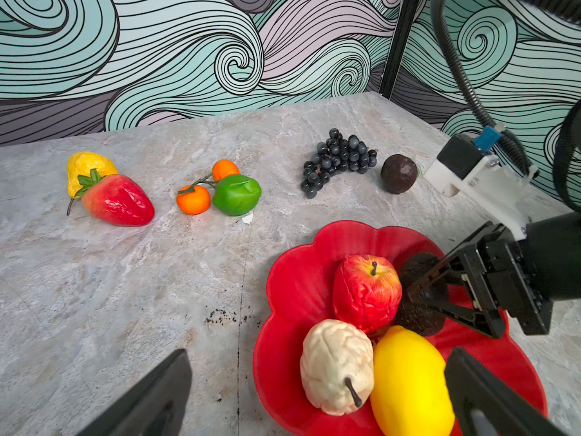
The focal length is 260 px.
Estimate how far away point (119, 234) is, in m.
0.33
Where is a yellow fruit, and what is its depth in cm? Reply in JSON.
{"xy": [84, 160], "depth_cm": 34.1}
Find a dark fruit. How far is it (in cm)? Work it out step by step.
Pixel: (398, 168)
Endpoints: (382, 167), (414, 181)
Apparent size = √((414 − 382)² + (181 − 167)²) = 35 px
Actual size ≈ 5.8 cm
Distance = focal length × actual size ÷ apparent size = 260 × 5.8 ÷ 35 = 43.1 cm
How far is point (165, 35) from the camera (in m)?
0.48
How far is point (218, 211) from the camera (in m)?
0.39
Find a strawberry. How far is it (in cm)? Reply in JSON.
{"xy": [116, 199], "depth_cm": 32.1}
